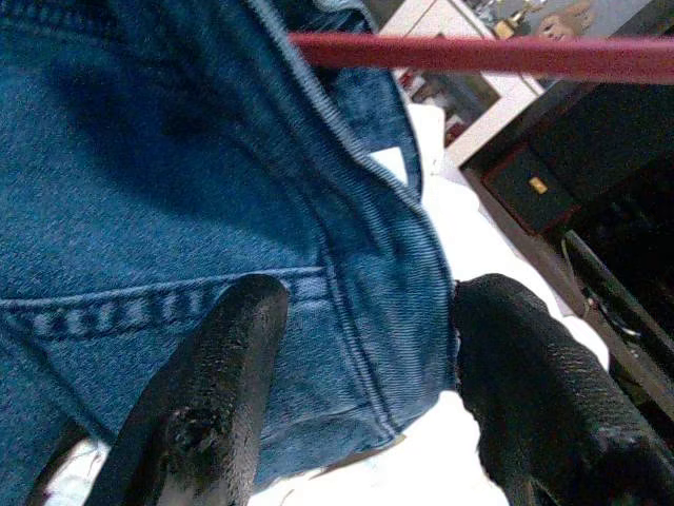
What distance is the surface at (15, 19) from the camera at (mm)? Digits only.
119
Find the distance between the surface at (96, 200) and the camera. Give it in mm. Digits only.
117
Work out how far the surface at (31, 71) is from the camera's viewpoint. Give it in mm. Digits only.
119
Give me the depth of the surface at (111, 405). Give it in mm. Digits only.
116
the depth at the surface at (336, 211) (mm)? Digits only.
112
